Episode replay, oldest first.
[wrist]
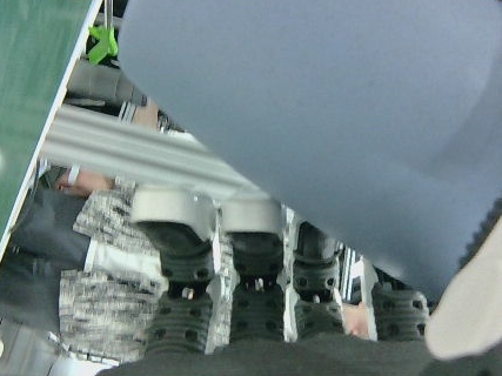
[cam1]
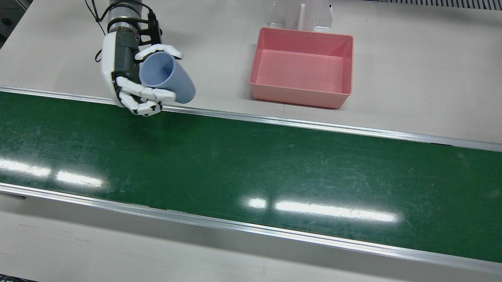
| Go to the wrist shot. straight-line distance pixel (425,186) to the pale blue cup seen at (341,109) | 2.4 cm |
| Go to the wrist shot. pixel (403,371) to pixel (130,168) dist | 58.2 cm |
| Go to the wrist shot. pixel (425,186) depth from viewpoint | 11.5 cm |
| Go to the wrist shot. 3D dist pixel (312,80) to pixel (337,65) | 0.6 cm |
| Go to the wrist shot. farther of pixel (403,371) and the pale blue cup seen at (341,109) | the pale blue cup seen at (341,109) |
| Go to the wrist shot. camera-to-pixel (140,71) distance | 14.2 cm |
